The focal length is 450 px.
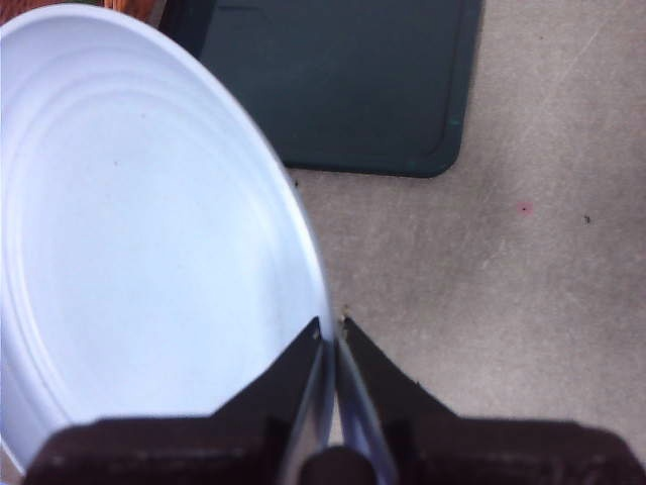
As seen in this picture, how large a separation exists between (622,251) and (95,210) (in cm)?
28.7

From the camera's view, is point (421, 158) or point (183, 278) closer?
point (183, 278)

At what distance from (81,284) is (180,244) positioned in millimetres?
55

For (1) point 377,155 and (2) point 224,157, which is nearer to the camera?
(2) point 224,157

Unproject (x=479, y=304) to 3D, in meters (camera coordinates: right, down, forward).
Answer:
(0.094, 0.040, 0.289)

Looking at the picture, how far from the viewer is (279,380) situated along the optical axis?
92 mm

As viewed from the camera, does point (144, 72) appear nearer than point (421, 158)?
Yes

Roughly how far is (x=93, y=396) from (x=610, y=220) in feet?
0.98

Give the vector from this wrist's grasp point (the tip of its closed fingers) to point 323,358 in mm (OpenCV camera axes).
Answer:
(-3, 0, -10)

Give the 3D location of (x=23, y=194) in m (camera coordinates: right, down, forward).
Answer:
(-0.125, -0.019, 0.186)

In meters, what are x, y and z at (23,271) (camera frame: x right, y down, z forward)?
(-0.132, 0.013, 0.196)

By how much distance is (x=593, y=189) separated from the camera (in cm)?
28.9

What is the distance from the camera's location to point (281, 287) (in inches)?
6.05

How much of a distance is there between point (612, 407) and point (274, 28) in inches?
13.99

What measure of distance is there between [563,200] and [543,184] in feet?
0.05

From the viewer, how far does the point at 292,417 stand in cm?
8.0

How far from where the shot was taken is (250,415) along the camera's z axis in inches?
3.12

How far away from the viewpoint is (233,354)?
170mm

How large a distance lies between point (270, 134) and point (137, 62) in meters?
0.20

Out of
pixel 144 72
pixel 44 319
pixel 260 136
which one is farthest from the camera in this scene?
pixel 44 319

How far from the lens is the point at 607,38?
31.0 centimetres

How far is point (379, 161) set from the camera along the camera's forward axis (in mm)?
323

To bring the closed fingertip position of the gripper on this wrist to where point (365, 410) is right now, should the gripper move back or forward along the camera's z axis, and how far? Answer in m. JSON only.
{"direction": "back", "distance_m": 0.038}

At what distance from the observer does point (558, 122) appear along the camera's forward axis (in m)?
0.30

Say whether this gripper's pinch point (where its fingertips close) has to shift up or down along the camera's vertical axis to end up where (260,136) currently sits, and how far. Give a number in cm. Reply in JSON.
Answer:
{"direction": "up", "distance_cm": 5.8}

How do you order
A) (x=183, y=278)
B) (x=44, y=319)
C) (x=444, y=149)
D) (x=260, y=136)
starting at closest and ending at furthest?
(x=260, y=136) < (x=183, y=278) < (x=44, y=319) < (x=444, y=149)

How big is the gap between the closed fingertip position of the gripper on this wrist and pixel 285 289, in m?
0.04
